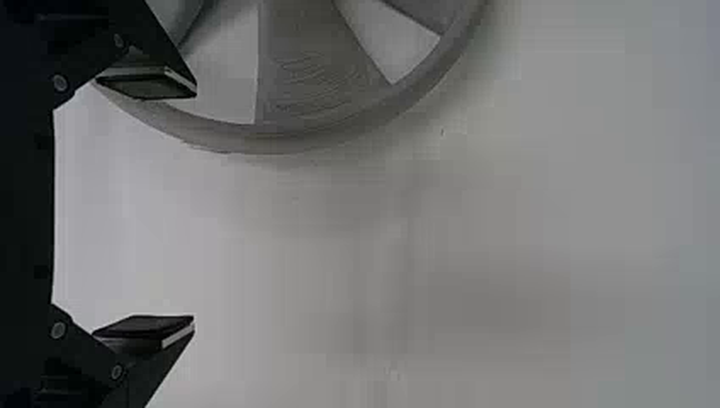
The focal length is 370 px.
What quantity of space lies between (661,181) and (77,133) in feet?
1.365

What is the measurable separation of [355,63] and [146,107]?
5.12 inches

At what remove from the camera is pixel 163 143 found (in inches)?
9.86

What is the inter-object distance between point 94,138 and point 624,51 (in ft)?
1.253

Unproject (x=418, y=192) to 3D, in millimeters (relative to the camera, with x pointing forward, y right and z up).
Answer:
(258, 40, 10)

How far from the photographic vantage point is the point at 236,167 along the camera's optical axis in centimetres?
25.3

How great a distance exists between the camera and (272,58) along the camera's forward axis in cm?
24.9

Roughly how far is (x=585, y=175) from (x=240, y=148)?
0.238 meters

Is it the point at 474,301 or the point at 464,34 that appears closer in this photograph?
the point at 464,34

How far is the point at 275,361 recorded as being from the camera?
25.3 centimetres

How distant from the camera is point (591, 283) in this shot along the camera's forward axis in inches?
10.38

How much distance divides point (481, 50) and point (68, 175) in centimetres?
30.1

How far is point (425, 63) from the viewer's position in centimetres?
21.9

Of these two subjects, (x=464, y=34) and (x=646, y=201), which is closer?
(x=464, y=34)

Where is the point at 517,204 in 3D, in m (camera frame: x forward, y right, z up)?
(0.261, 0.111, 0.002)

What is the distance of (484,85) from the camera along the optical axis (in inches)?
10.31

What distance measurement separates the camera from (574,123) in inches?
10.38

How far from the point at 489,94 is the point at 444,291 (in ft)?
0.474

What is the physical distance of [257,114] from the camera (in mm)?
249

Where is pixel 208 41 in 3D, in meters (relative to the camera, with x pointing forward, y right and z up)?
(0.251, -0.106, 0.114)

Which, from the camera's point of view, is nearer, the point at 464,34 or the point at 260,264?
the point at 464,34
